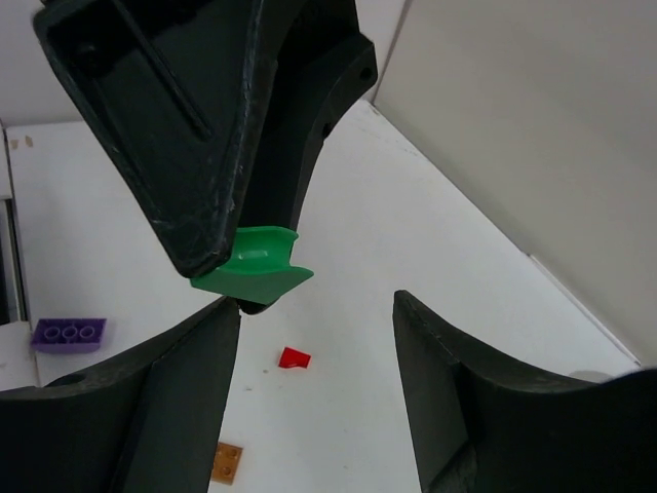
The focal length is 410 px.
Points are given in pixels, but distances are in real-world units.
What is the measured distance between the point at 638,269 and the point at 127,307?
2.247 feet

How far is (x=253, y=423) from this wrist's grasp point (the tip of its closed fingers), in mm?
313

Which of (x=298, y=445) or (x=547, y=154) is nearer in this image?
(x=298, y=445)

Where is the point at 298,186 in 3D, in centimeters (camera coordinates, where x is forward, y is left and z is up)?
(14.2, 1.1, 2.2)

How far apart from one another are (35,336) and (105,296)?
3.25 inches

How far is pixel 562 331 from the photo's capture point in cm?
59.0

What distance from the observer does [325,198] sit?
67.4 cm

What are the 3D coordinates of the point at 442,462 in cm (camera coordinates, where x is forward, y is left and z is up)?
(8.5, -2.4, -4.5)

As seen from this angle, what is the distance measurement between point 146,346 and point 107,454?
0.120 feet

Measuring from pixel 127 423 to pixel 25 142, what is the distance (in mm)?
715

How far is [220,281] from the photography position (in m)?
0.104

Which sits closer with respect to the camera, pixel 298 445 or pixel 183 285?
pixel 298 445

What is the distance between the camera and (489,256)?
67.0 cm

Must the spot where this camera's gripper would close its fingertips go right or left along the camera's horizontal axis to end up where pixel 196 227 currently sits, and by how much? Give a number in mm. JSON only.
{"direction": "left", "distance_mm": 27}

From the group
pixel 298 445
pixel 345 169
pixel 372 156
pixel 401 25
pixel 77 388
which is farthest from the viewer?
pixel 401 25

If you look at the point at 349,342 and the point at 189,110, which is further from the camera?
the point at 349,342

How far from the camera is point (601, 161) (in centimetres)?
58.2

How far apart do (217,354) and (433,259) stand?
55.0 cm

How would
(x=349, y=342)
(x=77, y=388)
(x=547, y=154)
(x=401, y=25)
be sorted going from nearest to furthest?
(x=77, y=388) < (x=349, y=342) < (x=547, y=154) < (x=401, y=25)

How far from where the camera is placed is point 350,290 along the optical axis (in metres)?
0.554

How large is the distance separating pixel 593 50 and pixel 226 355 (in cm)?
66.2

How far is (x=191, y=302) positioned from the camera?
1.601 ft

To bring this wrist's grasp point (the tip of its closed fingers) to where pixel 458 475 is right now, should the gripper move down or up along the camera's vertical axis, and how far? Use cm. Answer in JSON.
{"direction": "down", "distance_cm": 2.3}

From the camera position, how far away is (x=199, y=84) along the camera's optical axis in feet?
0.364

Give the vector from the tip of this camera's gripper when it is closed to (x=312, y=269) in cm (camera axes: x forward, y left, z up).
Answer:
(41.6, 2.0, -0.9)

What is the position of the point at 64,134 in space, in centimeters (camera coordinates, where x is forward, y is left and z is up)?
(63.9, 42.4, 18.4)

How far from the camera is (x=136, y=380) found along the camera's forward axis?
0.075 m
